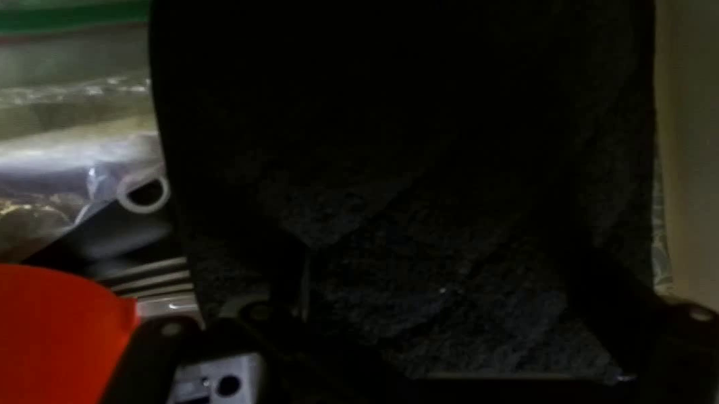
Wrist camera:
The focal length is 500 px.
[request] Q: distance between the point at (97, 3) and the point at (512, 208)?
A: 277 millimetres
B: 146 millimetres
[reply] B
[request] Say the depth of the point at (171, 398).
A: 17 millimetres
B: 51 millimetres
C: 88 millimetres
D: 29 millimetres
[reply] C
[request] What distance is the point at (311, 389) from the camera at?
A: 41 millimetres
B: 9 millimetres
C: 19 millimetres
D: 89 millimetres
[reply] D
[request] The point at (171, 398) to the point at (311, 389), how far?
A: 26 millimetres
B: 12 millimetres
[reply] A
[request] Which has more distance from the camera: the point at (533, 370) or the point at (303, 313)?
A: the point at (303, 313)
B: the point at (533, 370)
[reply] B
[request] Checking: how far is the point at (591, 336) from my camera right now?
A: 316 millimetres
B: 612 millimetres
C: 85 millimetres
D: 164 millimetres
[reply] D
